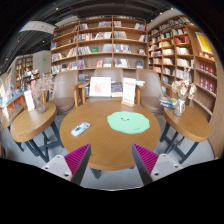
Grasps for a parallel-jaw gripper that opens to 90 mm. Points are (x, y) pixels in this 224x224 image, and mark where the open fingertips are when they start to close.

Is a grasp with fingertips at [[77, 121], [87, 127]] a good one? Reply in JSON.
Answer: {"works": false, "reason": "finger_hits_object"}

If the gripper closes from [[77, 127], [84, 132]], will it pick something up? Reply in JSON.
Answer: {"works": true}

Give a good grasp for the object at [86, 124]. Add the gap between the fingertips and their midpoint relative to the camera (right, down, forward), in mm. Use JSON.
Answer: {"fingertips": [[77, 125], [87, 132]], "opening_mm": 87, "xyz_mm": [-158, 91, 435]}

